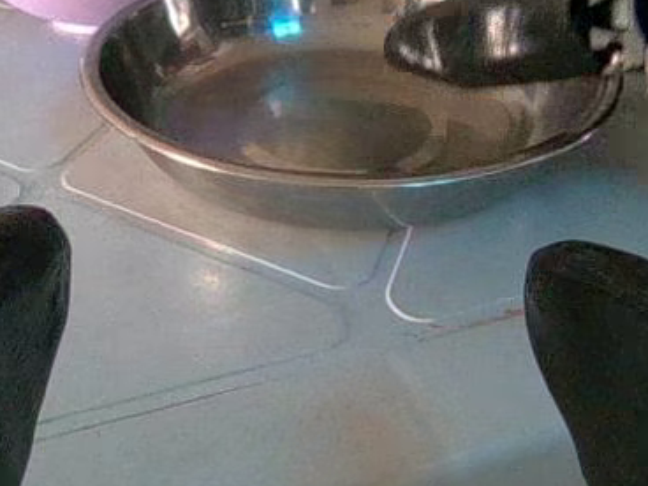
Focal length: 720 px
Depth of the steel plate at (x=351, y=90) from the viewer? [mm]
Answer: ~258 mm
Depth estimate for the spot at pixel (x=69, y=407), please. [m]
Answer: ~0.145 m
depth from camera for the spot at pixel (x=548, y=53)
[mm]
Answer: ~199 mm
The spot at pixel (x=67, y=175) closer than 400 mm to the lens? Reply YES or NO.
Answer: YES
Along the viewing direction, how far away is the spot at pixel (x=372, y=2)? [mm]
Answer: ~281 mm
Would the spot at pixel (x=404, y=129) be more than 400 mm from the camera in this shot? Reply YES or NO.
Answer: NO
